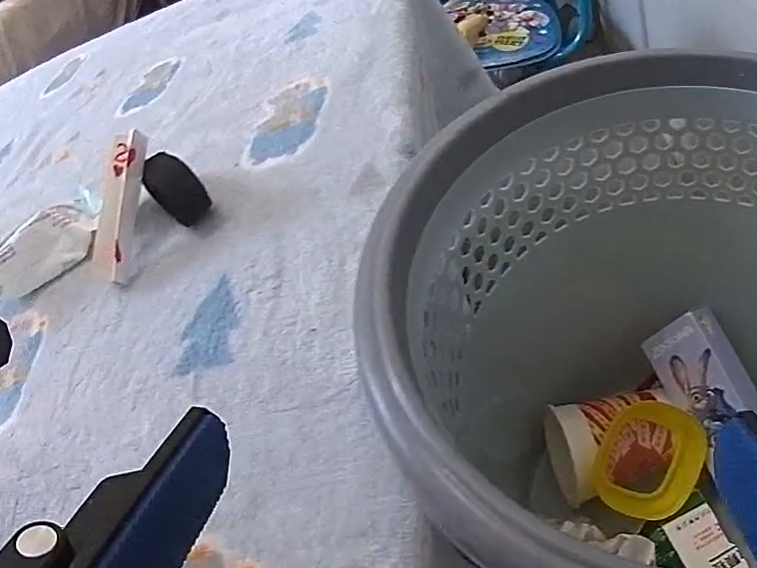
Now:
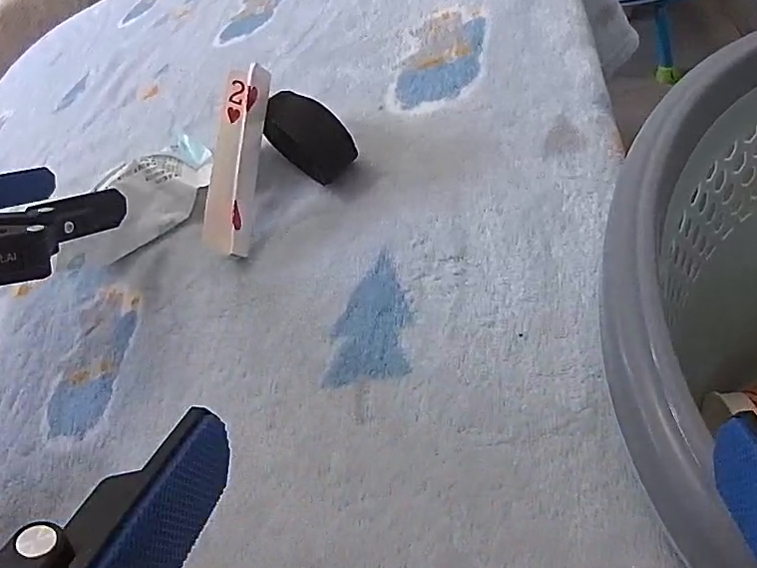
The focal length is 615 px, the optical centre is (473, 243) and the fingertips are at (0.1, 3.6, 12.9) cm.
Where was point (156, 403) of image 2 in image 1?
[52, 402]
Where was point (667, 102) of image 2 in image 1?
[432, 142]
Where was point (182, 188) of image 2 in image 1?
[80, 232]
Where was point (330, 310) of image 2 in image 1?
[182, 321]
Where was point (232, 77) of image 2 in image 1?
[117, 140]
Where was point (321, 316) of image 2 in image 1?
[175, 326]
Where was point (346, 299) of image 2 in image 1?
[193, 312]
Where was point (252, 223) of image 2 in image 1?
[131, 258]
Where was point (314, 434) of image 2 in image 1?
[163, 412]
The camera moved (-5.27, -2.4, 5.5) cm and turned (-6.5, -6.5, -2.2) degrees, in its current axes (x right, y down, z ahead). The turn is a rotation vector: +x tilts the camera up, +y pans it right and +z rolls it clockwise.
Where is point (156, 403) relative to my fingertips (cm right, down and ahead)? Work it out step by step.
In image 1: (52, 402)
Lens distortion: too large to triangulate
Depth by eye ≈ 21.6 cm
Right of the camera ≈ -12.7 cm
Down from the camera ≈ 6.4 cm
Offset = (right, down, depth) - fingertips = (-12.7, 6.4, 21.6) - (0.1, 3.6, 12.9) = (-12.8, 2.8, 8.7) cm
Between the fingers? no
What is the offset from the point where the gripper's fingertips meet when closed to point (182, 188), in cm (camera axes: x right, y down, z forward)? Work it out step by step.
In image 1: (80, 232)
Lens distortion: large, but it mostly cancels out here
Corrected for the turn = (80, 232) rotated by (6.5, 6.5, 2.2) degrees = (171, 152)
Disparity in y = 152 - 188 = -36 px
Pixels from centre = 152 - 243 = -91 px
Depth = (focal length · move down - pixels from centre · move ahead) / disparity = (615 · (-2.4) - (-91) · 5.5) / (-36) = (-1476 - (-500.5)) / (-36) = -975.5 / (-36) = 27.1 cm
Right of the camera ≈ -13.9 cm
Down from the camera ≈ -2.7 cm
Offset = (right, down, depth) - fingertips = (-13.9, -2.7, 27.1) - (0.1, 3.6, 12.9) = (-14.0, -6.3, 14.2) cm
Between the fingers? no
